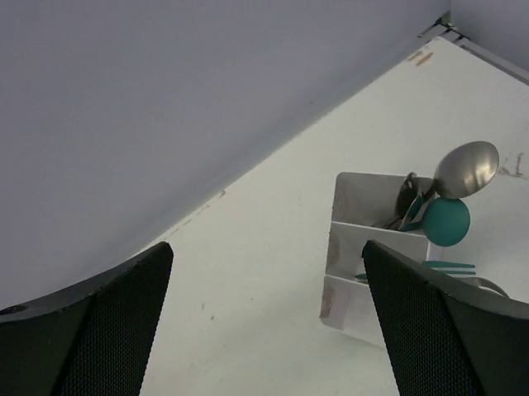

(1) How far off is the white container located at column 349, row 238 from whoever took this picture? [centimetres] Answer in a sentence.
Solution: The camera is 34.3 cm from the white container located at column 349, row 238.
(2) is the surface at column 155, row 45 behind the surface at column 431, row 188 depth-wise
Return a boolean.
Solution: true
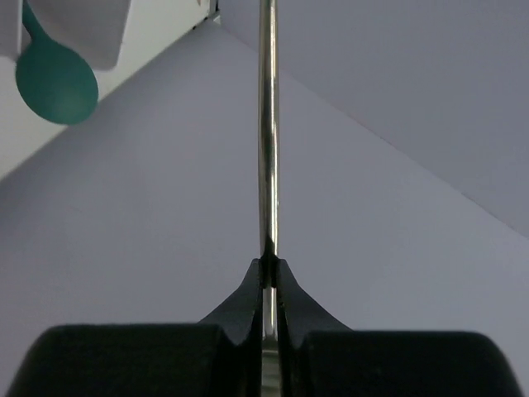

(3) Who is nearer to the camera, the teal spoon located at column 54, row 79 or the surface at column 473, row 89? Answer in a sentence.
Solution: The nearer one is the teal spoon located at column 54, row 79.
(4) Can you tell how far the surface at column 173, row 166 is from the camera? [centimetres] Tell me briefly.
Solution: Around 45.4 cm.
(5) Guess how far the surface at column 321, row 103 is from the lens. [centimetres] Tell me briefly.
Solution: Estimated at 54.7 cm.
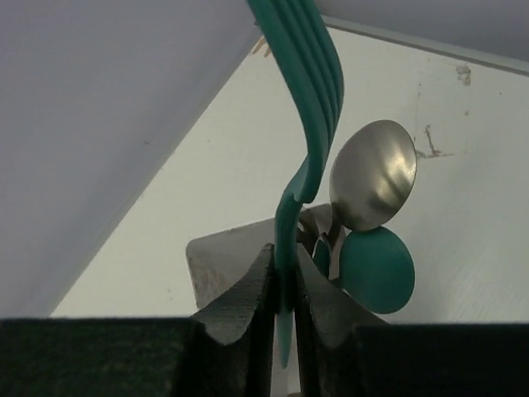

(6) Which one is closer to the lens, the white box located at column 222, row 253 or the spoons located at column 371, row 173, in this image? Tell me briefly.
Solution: Should be the spoons.
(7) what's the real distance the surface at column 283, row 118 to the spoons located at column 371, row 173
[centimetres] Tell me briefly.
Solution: 26.0 cm
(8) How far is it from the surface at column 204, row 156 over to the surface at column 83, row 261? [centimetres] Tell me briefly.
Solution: Just about 18.5 cm.
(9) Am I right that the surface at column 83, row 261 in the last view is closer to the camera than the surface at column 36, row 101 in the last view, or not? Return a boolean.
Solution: false
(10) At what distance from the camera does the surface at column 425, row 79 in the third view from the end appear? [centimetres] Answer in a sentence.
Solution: The depth is 49.5 cm.
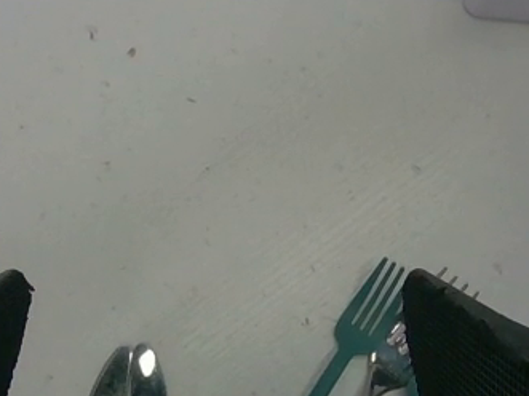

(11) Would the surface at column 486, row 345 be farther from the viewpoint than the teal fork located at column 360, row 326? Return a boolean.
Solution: false
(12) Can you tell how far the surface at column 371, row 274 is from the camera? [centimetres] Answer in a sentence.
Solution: The depth is 32.0 cm.
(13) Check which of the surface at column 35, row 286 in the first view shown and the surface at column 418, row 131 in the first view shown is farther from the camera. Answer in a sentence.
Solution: It's the surface at column 35, row 286 in the first view shown.
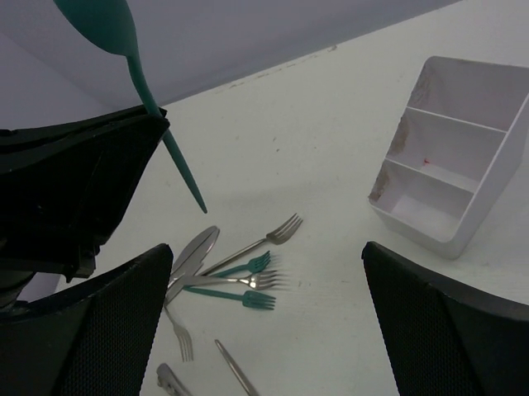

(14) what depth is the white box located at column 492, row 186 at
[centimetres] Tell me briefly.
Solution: 30.7 cm or so.
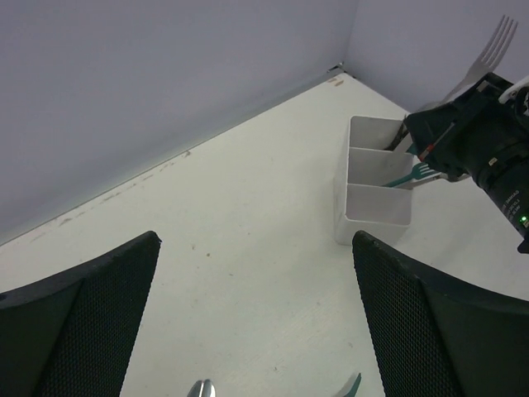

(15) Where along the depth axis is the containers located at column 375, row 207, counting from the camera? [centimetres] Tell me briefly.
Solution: Close to 49.0 cm.
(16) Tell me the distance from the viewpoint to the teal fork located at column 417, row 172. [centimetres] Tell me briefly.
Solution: 44.7 cm, roughly.
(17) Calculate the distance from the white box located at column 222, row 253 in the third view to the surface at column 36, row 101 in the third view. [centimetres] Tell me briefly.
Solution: approx 27.1 cm
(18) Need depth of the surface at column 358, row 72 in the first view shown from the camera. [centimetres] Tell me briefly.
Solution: Roughly 56.6 cm.
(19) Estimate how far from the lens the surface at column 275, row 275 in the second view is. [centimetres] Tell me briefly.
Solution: About 10.6 cm from the camera.
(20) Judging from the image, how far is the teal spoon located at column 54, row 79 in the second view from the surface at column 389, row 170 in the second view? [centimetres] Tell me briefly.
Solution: 48.1 cm
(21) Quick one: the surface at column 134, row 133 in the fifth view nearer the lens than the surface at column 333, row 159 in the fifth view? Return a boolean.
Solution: true
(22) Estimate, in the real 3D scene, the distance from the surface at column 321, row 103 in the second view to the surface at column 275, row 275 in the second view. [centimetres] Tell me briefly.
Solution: About 48.9 cm, straight-line.
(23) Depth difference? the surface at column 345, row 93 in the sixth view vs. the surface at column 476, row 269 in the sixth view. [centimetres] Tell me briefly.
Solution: Roughly 25.2 cm.
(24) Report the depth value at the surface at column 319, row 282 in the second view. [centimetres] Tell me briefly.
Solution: Somewhere near 45.4 cm.
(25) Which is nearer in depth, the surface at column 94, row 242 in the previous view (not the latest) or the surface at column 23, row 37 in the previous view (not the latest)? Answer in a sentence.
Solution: The nearer one is the surface at column 94, row 242 in the previous view (not the latest).
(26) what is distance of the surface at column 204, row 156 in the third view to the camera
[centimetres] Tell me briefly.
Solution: Estimated at 44.6 cm.
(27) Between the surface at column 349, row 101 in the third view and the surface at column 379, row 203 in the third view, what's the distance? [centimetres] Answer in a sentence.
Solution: I'd say 24.4 cm.
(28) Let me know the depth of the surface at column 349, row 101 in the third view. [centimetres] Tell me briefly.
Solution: About 38.9 cm from the camera.
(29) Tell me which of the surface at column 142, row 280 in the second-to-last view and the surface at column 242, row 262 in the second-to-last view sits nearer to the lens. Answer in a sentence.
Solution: Pretty sure it's the surface at column 142, row 280 in the second-to-last view.
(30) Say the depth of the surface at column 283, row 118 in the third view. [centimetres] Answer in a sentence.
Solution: I'd say 41.9 cm.
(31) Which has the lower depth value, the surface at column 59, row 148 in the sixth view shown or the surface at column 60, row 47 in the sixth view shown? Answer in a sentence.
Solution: That would be the surface at column 60, row 47 in the sixth view shown.
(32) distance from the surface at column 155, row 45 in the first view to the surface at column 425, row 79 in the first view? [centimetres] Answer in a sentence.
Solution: They're about 39.4 cm apart.
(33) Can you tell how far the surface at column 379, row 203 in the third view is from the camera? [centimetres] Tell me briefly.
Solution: Roughly 16.8 cm from the viewpoint.
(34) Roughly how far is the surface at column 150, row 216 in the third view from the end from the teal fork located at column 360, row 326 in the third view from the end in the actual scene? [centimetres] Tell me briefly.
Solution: 12.2 cm
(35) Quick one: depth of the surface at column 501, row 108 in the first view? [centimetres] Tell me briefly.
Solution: Somewhere near 41.6 cm.
